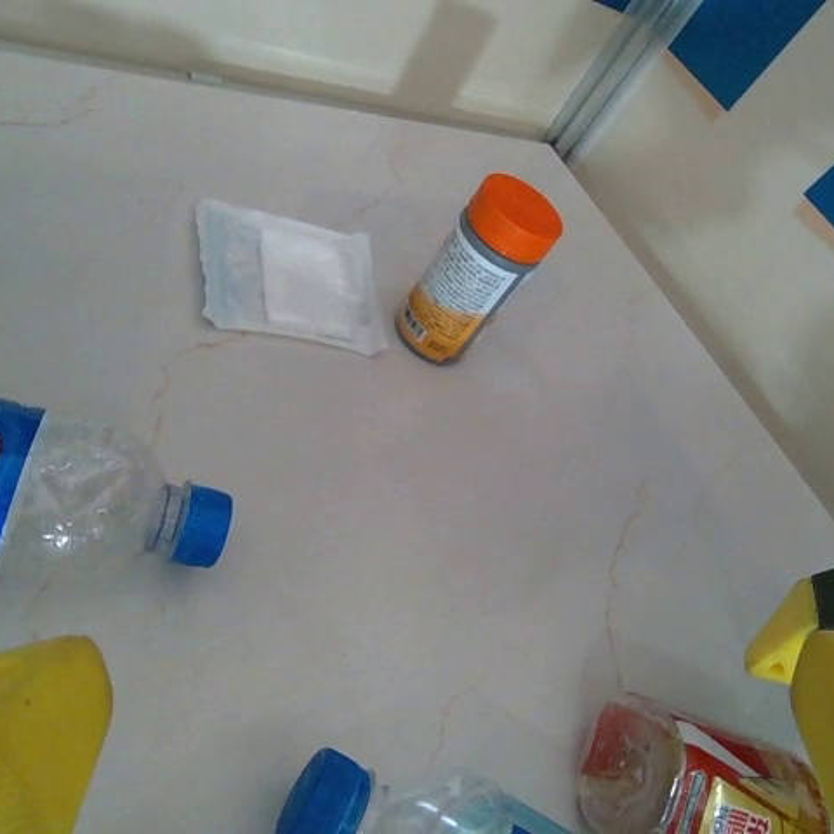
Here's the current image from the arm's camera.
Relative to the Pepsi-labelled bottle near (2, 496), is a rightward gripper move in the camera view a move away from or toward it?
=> away from
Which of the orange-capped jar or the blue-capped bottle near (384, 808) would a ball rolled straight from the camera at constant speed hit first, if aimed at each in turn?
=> the blue-capped bottle
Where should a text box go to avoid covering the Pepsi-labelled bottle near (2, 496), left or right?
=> right
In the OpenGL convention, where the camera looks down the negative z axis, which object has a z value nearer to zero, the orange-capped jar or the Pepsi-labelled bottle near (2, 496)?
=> the Pepsi-labelled bottle
